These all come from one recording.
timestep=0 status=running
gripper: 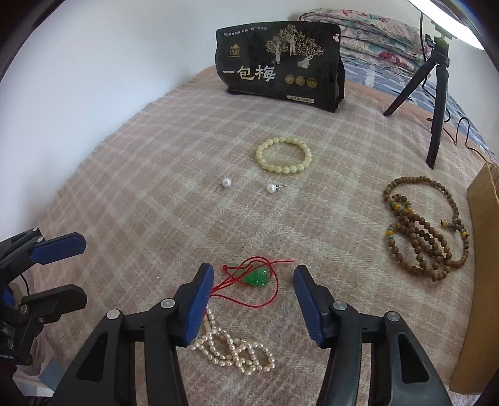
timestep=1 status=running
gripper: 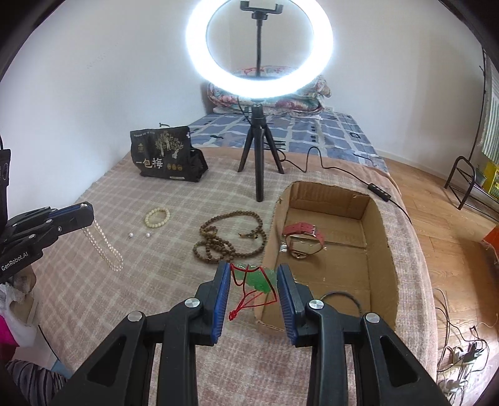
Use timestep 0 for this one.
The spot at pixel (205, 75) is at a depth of 43.7 cm.
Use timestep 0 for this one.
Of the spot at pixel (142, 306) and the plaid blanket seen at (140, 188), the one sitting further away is the plaid blanket seen at (140, 188).
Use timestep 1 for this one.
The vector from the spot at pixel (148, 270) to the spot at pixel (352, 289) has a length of 32.5 cm.
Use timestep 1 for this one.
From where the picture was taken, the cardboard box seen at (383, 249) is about 23.3 cm away.
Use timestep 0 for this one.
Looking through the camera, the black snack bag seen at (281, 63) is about 23.1 cm away.
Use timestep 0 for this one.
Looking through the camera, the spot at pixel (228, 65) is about 27.8 cm away.
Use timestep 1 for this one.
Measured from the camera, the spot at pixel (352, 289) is 24.1 cm away.
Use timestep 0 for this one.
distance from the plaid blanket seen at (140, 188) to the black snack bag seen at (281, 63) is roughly 28.0 cm
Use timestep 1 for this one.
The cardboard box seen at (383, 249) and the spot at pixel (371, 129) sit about 156.0 cm from each other.
